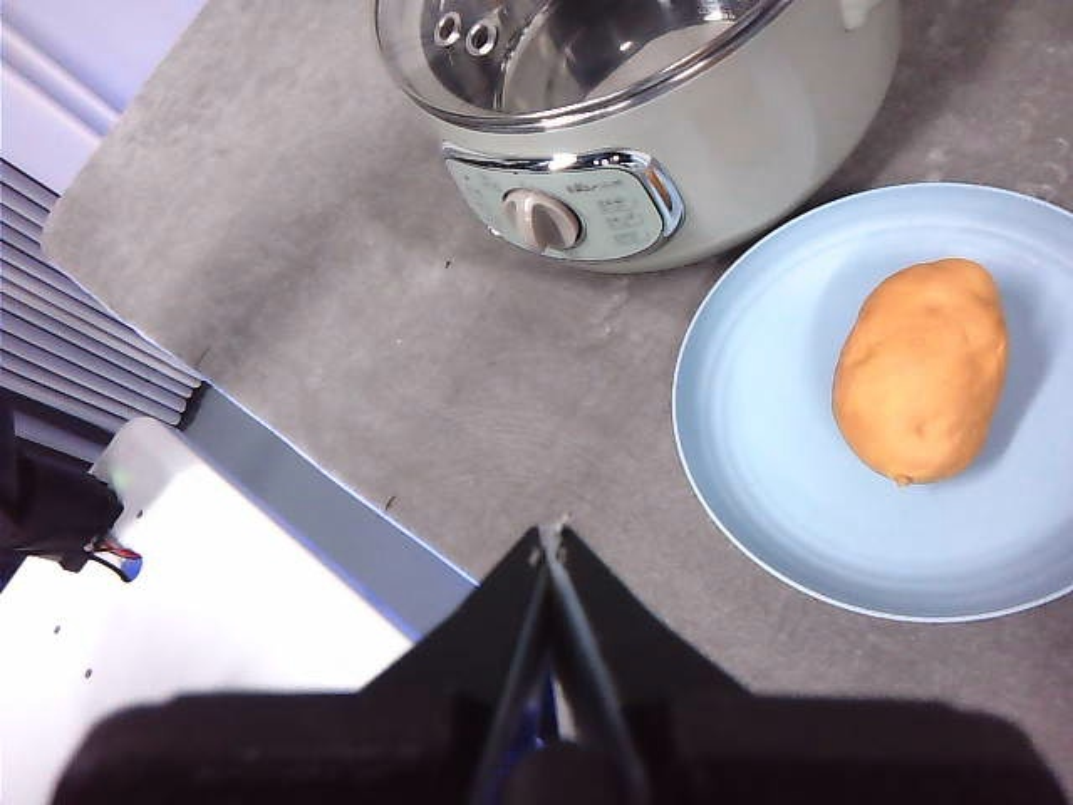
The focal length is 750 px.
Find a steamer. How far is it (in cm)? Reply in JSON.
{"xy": [788, 153], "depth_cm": 34.4}
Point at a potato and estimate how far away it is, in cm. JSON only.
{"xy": [922, 368], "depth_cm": 28.9}
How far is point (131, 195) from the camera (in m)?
0.69
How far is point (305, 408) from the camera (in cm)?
49.7
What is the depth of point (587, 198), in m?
0.34
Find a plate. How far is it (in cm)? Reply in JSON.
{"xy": [755, 453], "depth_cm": 36.0}
